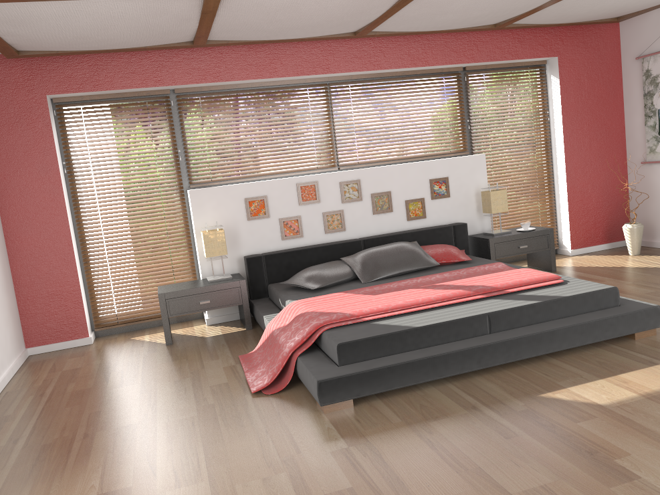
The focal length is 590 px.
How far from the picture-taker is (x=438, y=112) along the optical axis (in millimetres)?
6066

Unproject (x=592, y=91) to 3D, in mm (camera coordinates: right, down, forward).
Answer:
(2797, -1655, 6279)

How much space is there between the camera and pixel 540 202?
6.44 metres

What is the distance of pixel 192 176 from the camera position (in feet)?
17.7

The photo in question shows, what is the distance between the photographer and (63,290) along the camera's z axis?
16.5ft

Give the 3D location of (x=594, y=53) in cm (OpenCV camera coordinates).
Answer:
(279, -205, 624)

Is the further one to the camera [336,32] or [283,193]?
[283,193]

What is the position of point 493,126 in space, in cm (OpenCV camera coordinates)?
(171, -127, 619)

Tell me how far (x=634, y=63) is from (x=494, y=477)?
17.9 ft

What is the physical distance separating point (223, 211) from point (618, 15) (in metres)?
4.28

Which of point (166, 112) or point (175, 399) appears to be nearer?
point (175, 399)

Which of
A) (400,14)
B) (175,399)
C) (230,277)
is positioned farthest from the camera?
(230,277)

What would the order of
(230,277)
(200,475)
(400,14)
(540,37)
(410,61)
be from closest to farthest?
1. (200,475)
2. (400,14)
3. (230,277)
4. (410,61)
5. (540,37)

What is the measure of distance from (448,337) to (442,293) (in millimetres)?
505

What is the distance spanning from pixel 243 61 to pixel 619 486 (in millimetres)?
4391

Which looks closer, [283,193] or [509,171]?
[283,193]

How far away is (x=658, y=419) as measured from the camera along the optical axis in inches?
101

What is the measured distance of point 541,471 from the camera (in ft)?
7.47

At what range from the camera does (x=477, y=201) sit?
19.4 feet

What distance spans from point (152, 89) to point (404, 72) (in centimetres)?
240

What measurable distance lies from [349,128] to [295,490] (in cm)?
401

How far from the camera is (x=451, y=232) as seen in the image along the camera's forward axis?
565 cm

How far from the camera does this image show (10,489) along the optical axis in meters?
2.66
